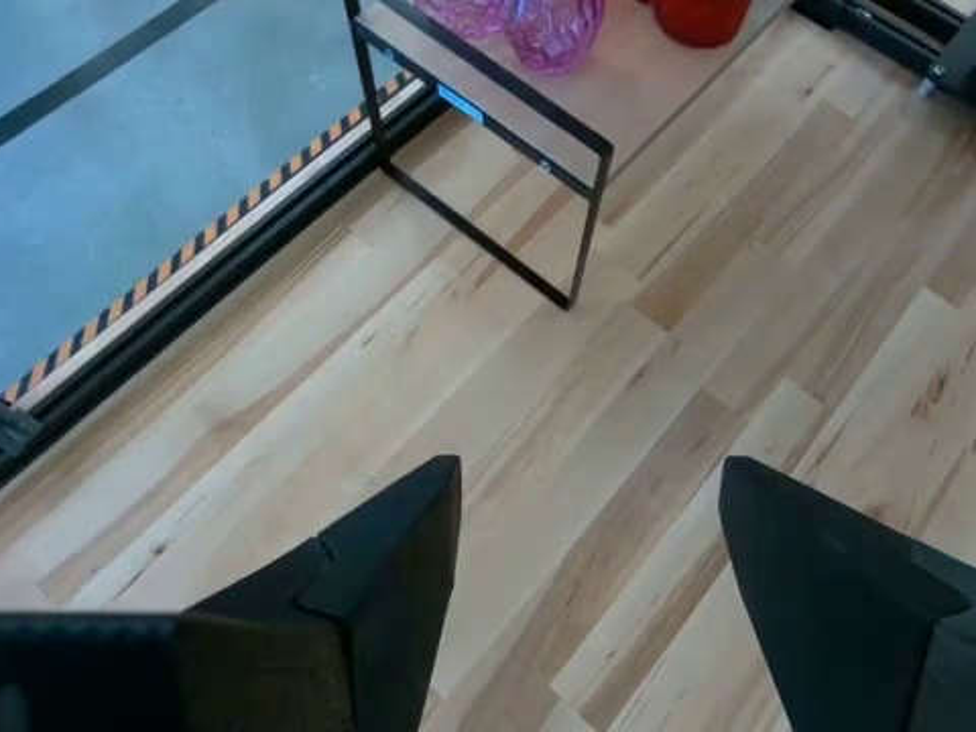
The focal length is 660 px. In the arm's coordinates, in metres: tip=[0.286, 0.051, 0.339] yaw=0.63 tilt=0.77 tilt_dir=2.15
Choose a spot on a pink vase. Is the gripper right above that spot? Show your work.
Pink vase: at (562, 41)
Going straight down, the gripper lands at: (532, 621)
Error right in the image ≈ 0.009 m
Error up in the image ≈ 0.306 m
Image right, in the arm's axes = (cos(yaw), sin(yaw)) = (cos(0.63), sin(0.63)) = (0.808, 0.589)
Image up, in the arm's axes = (-sin(yaw), cos(yaw)) = (-0.589, 0.808)
Move = error right · image right + error up · image up = 0.009 · (0.808, 0.589) + 0.306 · (-0.589, 0.808) = (-0.173, 0.253) m
New position = tip + move = (0.286, 0.051) + (-0.173, 0.253) = (0.113, 0.304) m
Length of the move = √((-0.173)² + 0.253²) = 0.306 m
Lined up (within 0.02 m)? 0.306 ≥ 0.02, so no
